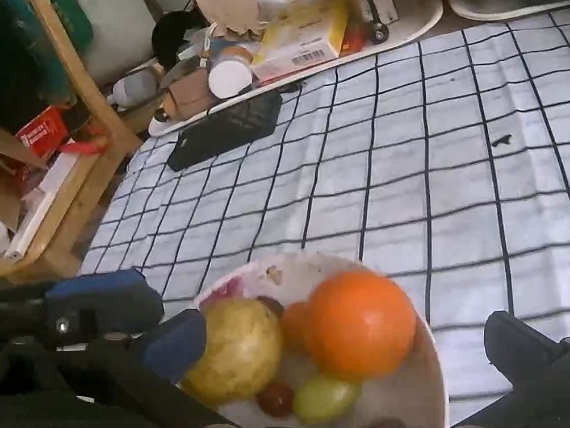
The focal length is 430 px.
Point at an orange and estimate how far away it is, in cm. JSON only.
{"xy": [359, 327], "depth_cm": 18.5}
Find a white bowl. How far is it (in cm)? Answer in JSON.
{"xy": [410, 396], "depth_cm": 18.8}
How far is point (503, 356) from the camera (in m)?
0.112
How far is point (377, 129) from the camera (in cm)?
35.3
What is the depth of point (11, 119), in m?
0.815
